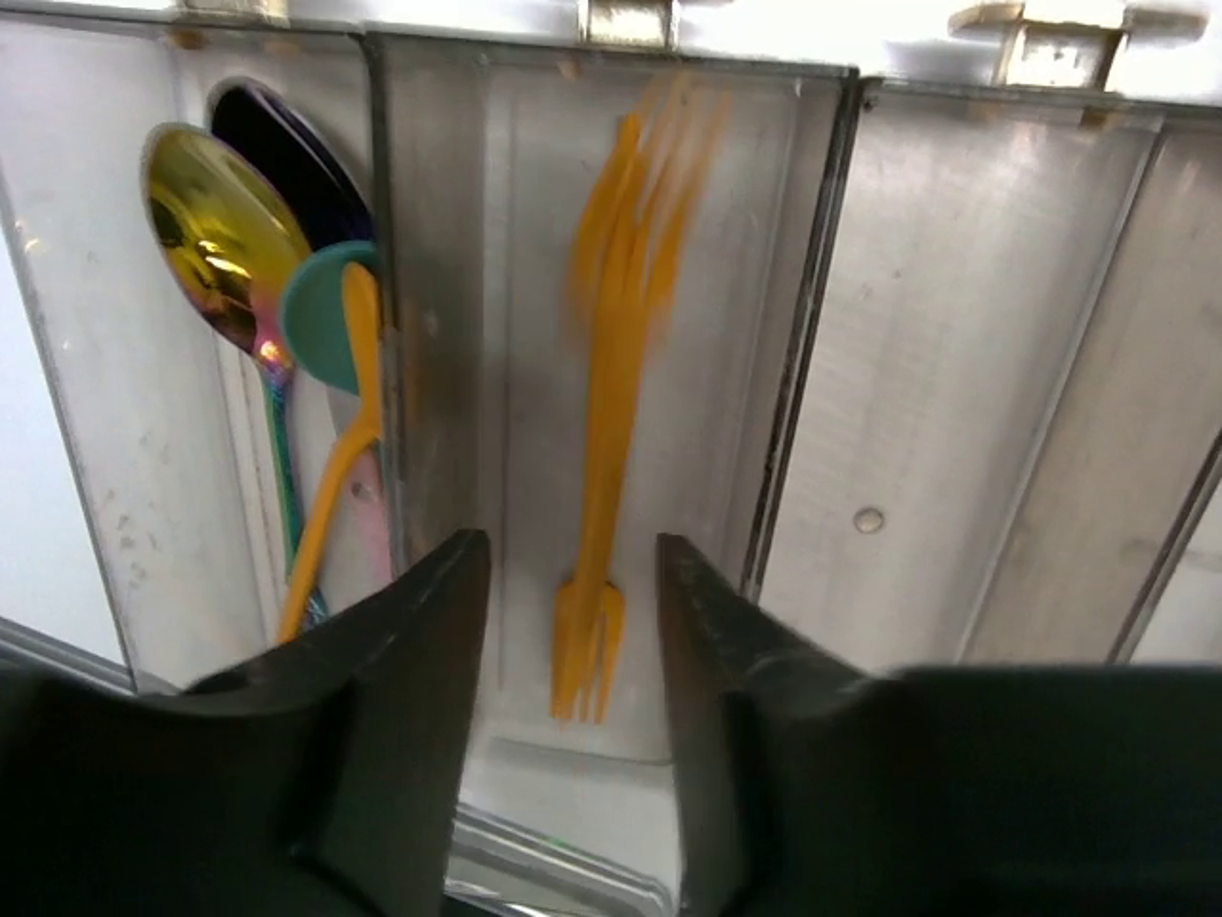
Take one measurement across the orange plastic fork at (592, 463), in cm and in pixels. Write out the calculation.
Physical size ~ 17.9 cm
Edge pixels: (551, 672), (668, 88)
Size in pixels = sqrt((668 - 551)**2 + (672 - 88)**2) = 596 px
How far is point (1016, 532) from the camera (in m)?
0.212
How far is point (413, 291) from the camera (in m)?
0.153
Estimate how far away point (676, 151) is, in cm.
18.0
